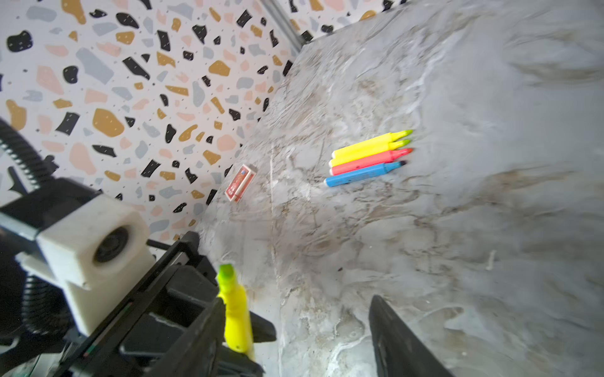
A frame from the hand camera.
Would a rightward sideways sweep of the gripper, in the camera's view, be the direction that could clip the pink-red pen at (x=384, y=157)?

Yes.

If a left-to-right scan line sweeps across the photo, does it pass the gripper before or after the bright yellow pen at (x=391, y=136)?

Before.

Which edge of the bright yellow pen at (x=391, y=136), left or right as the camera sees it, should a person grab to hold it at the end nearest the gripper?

Left.

